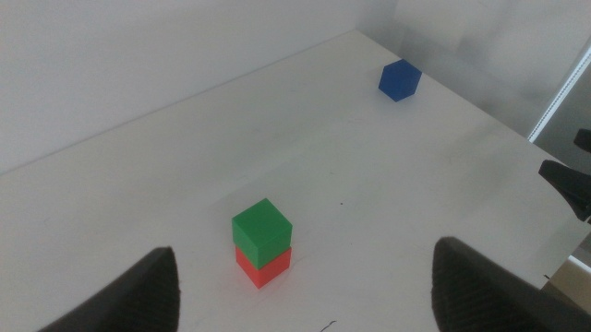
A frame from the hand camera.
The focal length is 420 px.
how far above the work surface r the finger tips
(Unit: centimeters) 39.9 cm.
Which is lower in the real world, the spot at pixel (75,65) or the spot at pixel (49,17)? The spot at pixel (75,65).
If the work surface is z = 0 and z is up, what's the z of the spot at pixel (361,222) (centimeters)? 0.0 cm.
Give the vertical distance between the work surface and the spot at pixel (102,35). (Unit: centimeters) 18.2 cm.
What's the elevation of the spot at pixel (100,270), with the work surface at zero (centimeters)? 0.0 cm.
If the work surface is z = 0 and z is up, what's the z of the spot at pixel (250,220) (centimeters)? 11.7 cm.
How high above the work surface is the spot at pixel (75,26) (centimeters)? 20.7 cm.
